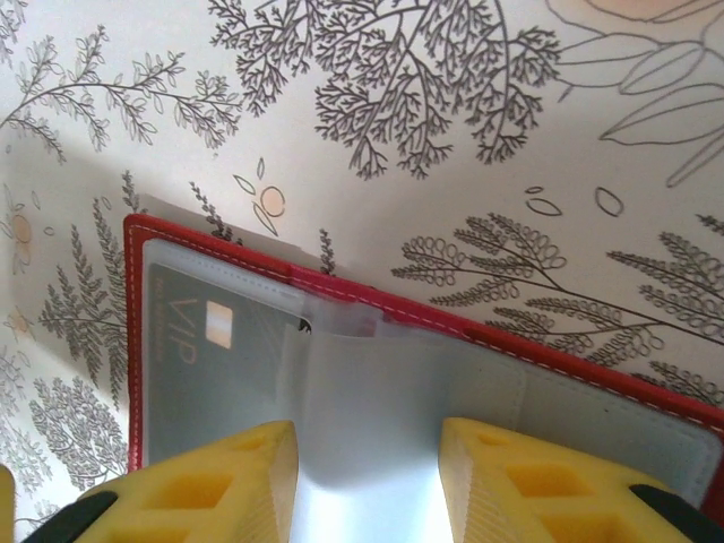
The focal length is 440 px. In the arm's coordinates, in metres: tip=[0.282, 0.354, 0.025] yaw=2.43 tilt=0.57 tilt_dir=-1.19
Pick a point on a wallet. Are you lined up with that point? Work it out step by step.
Wallet: pixel (247, 338)
Going straight down, the gripper lands at: (382, 427)
Gap right in the image ≈ -0.034 m
Gap up in the image ≈ 0.017 m
Image right, in the arm's axes = (cos(yaw), sin(yaw)) = (cos(2.43), sin(2.43)) = (-0.757, 0.653)
Image up, in the arm's axes = (-sin(yaw), cos(yaw)) = (-0.653, -0.757)
Move = gap right * image right + gap up * image up = -0.034 * (-0.757, 0.653) + 0.017 * (-0.653, -0.757) = (0.015, -0.035) m
Goal = tip + move = (0.282, 0.354) + (0.015, -0.035) = (0.297, 0.319) m
Distance to move = sqrt(0.015^2 + (-0.035)^2) = 0.038 m
Lined up (within 0.02 m)? 0.038 >= 0.02, so no
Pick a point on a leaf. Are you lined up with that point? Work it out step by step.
Leaf: pixel (687, 113)
Going straight down, the gripper lands at: (382, 427)
Gap right in the image ≈ 0.051 m
Gap up in the image ≈ 0.062 m
Image right, in the arm's axes = (cos(yaw), sin(yaw)) = (cos(2.43), sin(2.43)) = (-0.757, 0.653)
Image up, in the arm's axes = (-sin(yaw), cos(yaw)) = (-0.653, -0.757)
Move = gap right * image right + gap up * image up = 0.051 * (-0.757, 0.653) + 0.062 * (-0.653, -0.757) = (-0.079, -0.014) m
Goal = tip + move = (0.282, 0.354) + (-0.079, -0.014) = (0.203, 0.340) m
Distance to move = sqrt((-0.079)^2 + (-0.014)^2) = 0.080 m
Lined up (within 0.02 m)? 0.080 >= 0.02, so no
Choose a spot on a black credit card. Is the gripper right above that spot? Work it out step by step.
Black credit card: pixel (215, 339)
Going straight down, the gripper lands at: (382, 427)
Gap right in the image ≈ -0.044 m
Gap up in the image ≈ 0.015 m
Image right, in the arm's axes = (cos(yaw), sin(yaw)) = (cos(2.43), sin(2.43)) = (-0.757, 0.653)
Image up, in the arm's axes = (-sin(yaw), cos(yaw)) = (-0.653, -0.757)
Move = gap right * image right + gap up * image up = -0.044 * (-0.757, 0.653) + 0.015 * (-0.653, -0.757) = (0.024, -0.040) m
Goal = tip + move = (0.282, 0.354) + (0.024, -0.040) = (0.306, 0.314) m
Distance to move = sqrt(0.024^2 + (-0.040)^2) = 0.047 m
Lined up (within 0.02 m)? 0.047 >= 0.02, so no
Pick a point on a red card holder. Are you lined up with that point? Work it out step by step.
Red card holder: pixel (680, 410)
Going straight down, the gripper lands at: (382, 427)
Gap right in the image ≈ 0.055 m
Gap up in the image ≈ 0.014 m
Image right, in the arm's axes = (cos(yaw), sin(yaw)) = (cos(2.43), sin(2.43)) = (-0.757, 0.653)
Image up, in the arm's axes = (-sin(yaw), cos(yaw)) = (-0.653, -0.757)
Move = gap right * image right + gap up * image up = 0.055 * (-0.757, 0.653) + 0.014 * (-0.653, -0.757) = (-0.051, 0.025) m
Goal = tip + move = (0.282, 0.354) + (-0.051, 0.025) = (0.231, 0.379) m
Distance to move = sqrt((-0.051)^2 + 0.025^2) = 0.057 m
Lined up (within 0.02 m)? 0.057 >= 0.02, so no
